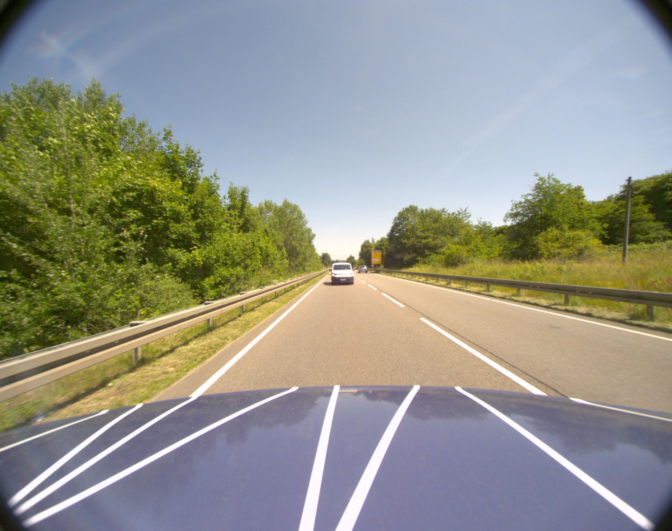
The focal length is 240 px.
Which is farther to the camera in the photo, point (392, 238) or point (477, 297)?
point (392, 238)

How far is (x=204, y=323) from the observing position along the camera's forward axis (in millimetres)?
4720

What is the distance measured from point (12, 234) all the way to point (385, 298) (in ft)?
41.5

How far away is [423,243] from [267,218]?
1005 inches

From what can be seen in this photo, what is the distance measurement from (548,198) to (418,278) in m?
14.6

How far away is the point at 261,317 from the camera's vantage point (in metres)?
7.68

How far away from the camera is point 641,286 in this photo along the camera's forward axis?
794 cm

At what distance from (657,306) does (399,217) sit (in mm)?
39352

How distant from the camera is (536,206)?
21.9 meters

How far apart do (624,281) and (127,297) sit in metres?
16.5

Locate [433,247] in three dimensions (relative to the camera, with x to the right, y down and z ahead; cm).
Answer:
(1515, -327, 3725)

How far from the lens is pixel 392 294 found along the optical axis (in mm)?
12513

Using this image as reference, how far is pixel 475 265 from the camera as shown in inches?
735

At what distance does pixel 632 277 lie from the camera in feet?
31.4

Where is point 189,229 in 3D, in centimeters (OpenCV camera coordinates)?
(-524, -137, 837)

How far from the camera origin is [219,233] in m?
12.3

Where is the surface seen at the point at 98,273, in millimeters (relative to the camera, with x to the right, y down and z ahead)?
(-6710, 152, 6641)

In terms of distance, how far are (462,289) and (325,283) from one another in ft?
38.8

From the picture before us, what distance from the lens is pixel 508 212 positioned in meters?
24.5

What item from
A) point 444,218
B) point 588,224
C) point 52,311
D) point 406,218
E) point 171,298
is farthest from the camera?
point 406,218

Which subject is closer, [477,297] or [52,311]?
[52,311]

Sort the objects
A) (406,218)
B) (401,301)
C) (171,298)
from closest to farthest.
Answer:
1. (171,298)
2. (401,301)
3. (406,218)
